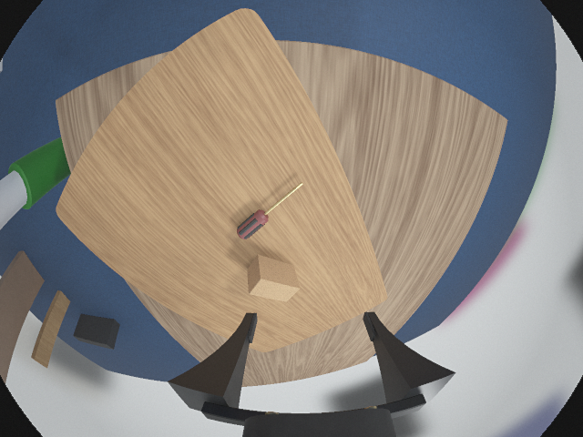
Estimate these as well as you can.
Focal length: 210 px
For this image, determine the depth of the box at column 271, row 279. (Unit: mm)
281 mm
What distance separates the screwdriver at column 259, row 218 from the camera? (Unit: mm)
251 mm
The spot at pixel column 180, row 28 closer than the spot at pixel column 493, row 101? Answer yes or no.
yes
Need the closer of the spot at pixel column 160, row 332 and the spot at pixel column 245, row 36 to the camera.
the spot at pixel column 245, row 36
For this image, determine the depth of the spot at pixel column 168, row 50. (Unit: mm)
520 mm
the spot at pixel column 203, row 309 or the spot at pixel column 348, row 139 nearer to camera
the spot at pixel column 348, row 139
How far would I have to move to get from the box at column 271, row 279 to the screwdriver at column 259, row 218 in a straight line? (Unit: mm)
91 mm
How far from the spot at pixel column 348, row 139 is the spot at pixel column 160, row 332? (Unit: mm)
2339 mm
